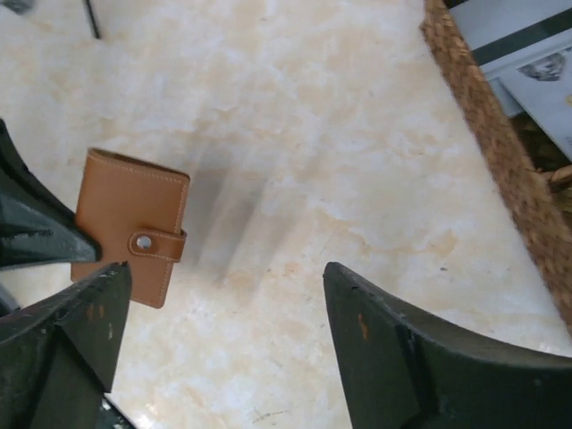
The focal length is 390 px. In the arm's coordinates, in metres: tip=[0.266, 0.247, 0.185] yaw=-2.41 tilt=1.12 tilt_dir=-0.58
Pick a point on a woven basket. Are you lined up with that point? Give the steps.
Woven basket: at (556, 239)
Where the gripper would land, going straight down: (331, 281)
Offset right in the image ~ 0.129 m
Offset up in the image ~ 0.018 m
Image right, in the arm's axes = (cos(yaw), sin(yaw)) = (cos(-2.41), sin(-2.41)) = (-0.744, -0.668)
Image up, in the arm's axes = (-sin(yaw), cos(yaw)) = (0.668, -0.744)
Move = offset right * image right + offset up * image up = 0.129 * (-0.744, -0.668) + 0.018 * (0.668, -0.744) = (-0.084, -0.100) m
Target = tip + move = (0.266, 0.247) + (-0.084, -0.100) = (0.182, 0.147) m
Distance to move = sqrt((-0.084)**2 + (-0.100)**2) = 0.131 m
Lined up (within 0.02 m)? 0.131 >= 0.02, so no
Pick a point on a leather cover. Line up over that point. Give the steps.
Leather cover: at (132, 194)
Where the gripper would land, going straight down: (331, 281)
Offset right in the image ~ -0.109 m
Offset up in the image ~ 0.058 m
Image right, in the arm's axes = (cos(yaw), sin(yaw)) = (cos(-2.41), sin(-2.41)) = (-0.744, -0.668)
Image up, in the arm's axes = (-sin(yaw), cos(yaw)) = (0.668, -0.744)
Move = offset right * image right + offset up * image up = -0.109 * (-0.744, -0.668) + 0.058 * (0.668, -0.744) = (0.120, 0.030) m
Target = tip + move = (0.266, 0.247) + (0.120, 0.030) = (0.386, 0.277) m
Distance to move = sqrt(0.120**2 + 0.030**2) = 0.124 m
Already lined up (within 0.02 m)? 0.124 >= 0.02, so no
